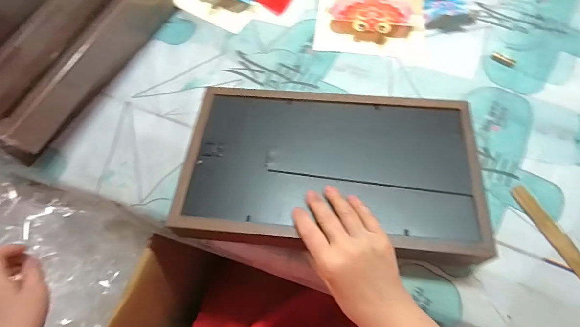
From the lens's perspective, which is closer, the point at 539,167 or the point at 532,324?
the point at 532,324

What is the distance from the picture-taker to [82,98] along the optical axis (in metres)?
0.473

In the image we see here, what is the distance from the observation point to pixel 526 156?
0.444 meters

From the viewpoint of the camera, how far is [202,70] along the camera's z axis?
21.10 inches

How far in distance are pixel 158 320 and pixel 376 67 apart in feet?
1.786

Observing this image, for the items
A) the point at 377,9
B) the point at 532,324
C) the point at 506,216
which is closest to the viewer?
the point at 532,324

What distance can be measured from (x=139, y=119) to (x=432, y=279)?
0.448 metres

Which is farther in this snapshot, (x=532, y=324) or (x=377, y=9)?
(x=377, y=9)

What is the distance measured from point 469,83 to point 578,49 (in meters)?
0.195

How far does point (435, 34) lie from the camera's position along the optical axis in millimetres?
545

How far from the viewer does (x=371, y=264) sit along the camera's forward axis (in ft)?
1.041

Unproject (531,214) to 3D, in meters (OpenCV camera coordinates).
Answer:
(0.298, 0.063, 0.410)

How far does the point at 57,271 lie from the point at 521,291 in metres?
0.648

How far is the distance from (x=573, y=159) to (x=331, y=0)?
17.16 inches

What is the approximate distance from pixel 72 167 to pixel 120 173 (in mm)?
70

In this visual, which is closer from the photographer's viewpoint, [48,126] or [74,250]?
[48,126]

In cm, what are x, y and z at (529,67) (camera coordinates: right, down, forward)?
(36.4, -14.6, 50.6)

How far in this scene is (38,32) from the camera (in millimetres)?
428

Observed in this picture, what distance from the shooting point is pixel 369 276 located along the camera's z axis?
31.4 centimetres

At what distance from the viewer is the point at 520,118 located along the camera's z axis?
473mm

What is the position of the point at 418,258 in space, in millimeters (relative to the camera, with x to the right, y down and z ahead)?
(150, 110, 389)

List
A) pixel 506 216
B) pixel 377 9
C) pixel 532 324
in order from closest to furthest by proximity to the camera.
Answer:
pixel 532 324 → pixel 506 216 → pixel 377 9

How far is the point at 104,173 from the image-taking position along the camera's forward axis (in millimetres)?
462
